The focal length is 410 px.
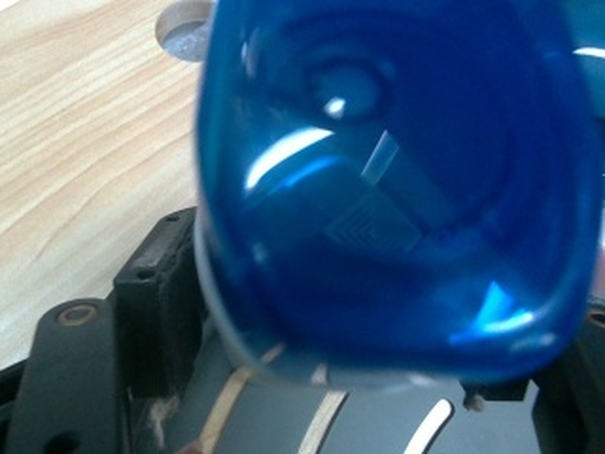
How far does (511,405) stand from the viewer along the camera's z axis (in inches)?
7.51

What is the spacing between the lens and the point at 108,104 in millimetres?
217

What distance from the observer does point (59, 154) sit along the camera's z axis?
203mm

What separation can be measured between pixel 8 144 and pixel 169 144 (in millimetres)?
82

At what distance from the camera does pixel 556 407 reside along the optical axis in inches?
2.76

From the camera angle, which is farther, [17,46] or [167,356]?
[17,46]

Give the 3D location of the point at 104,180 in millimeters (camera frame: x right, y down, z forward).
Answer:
(-100, -23, 202)

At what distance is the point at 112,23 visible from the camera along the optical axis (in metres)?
0.237

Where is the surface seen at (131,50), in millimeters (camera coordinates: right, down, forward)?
(-100, -103, 232)

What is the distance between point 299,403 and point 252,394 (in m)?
0.021

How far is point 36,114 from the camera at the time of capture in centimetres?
20.9

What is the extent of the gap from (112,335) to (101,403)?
0.047 feet

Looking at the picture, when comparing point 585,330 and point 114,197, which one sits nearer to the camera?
point 585,330

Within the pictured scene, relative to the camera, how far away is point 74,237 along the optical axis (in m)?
0.190

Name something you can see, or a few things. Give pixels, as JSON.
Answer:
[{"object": "bottle", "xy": [396, 178]}]

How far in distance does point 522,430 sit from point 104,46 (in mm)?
292

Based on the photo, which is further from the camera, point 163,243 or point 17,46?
point 17,46

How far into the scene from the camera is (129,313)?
70 millimetres
